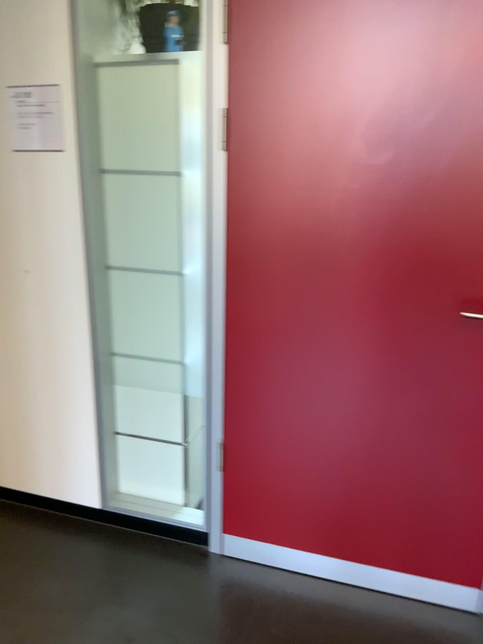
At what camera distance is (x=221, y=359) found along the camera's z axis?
189 cm

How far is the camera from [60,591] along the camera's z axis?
190 cm

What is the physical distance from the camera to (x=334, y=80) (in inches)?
60.6

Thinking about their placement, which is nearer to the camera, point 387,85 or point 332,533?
point 387,85

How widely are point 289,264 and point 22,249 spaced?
102 centimetres

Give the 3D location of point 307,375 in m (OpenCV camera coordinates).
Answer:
(0.22, 0.20, 1.80)

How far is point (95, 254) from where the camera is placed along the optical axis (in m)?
2.04

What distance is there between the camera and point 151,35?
176 centimetres

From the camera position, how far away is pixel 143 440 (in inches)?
86.9

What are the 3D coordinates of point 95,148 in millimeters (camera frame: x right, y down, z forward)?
(-521, -599, 1938)

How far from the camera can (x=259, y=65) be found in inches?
62.8

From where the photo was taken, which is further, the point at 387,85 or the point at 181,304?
the point at 181,304

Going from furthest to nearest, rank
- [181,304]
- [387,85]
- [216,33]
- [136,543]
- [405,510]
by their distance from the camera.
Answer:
1. [136,543]
2. [181,304]
3. [405,510]
4. [216,33]
5. [387,85]

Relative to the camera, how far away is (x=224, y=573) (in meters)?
2.00

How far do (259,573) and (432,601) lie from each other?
611 millimetres

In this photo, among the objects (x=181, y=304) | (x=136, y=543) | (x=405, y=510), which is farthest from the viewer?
(x=136, y=543)

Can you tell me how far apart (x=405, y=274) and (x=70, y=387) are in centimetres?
134

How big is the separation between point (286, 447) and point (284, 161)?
3.19ft

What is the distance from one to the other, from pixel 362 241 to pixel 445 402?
56cm

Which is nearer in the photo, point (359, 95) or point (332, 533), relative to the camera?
point (359, 95)

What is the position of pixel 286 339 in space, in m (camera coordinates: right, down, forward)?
(0.15, 0.08, 1.79)

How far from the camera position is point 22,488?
2348 mm

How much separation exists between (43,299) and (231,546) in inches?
46.8
